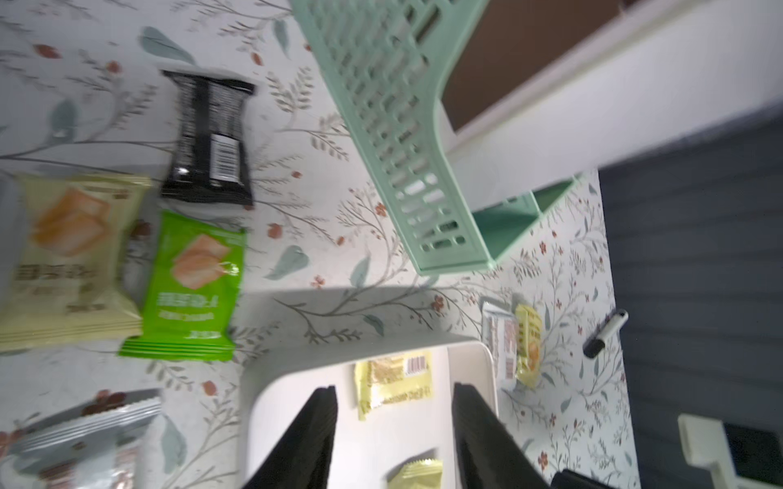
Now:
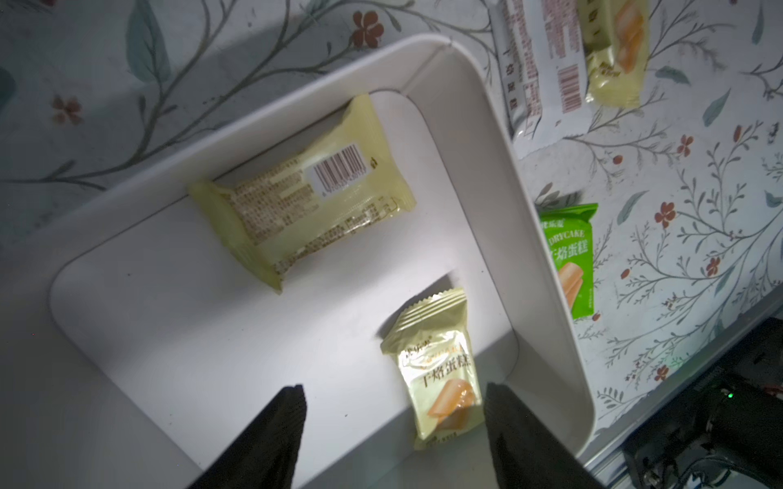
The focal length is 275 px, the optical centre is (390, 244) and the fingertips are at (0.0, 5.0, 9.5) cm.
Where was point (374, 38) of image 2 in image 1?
[439, 308]
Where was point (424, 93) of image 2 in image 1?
[457, 350]
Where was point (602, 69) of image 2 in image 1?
[522, 365]
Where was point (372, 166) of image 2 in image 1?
[427, 368]
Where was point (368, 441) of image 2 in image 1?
out of view
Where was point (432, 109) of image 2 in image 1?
[457, 353]
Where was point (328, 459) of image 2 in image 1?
out of view
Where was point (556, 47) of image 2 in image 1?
[506, 347]
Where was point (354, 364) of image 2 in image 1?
out of view
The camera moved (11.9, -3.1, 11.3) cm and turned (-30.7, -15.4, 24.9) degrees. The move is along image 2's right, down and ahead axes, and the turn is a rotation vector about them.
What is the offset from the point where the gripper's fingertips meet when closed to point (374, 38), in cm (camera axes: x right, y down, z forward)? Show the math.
Match in image 1: (439, 308)
Lens distortion: small
With the camera's turn undone = (439, 308) rotated by (30.7, 15.4, -24.9) degrees = (516, 110)
Parallax in x = 516 - 374 = 142 px
Pixels from centre = 516 - 390 = 126 px
Depth = (focal length × move right - pixels from centre × move ahead) / parallax = (275 × 11.9 - 126 × 11.3) / 142 = (3272.5 - 1423.8) / 142 = 1848.7 / 142 = 13.0 cm
Right of the camera ≈ -0.7 cm
Down from the camera ≈ -9.2 cm
From the fingertips = (right, down, depth) - fingertips = (-0.7, -9.2, 13.0) - (0.0, 5.0, 9.5) = (-0.7, -14.2, 3.5) cm
Between the fingers? no
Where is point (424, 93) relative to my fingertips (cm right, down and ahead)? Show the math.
Match in image 1: (457, 350)
Lens distortion: small
With the camera's turn undone = (457, 350) rotated by (30.7, 15.4, -24.9) degrees = (549, 145)
Parallax in x = 549 - 424 = 125 px
Pixels from centre = 549 - 390 = 159 px
Depth = (focal length × move right - pixels from centre × move ahead) / parallax = (275 × 11.9 - 159 × 11.3) / 125 = (3272.5 - 1796.7) / 125 = 1475.8 / 125 = 11.8 cm
Right of the camera ≈ 1.5 cm
Down from the camera ≈ -6.1 cm
From the fingertips = (right, down, depth) - fingertips = (1.5, -6.1, 11.8) - (0.0, 5.0, 9.5) = (1.5, -11.1, 2.3) cm
Between the fingers? no
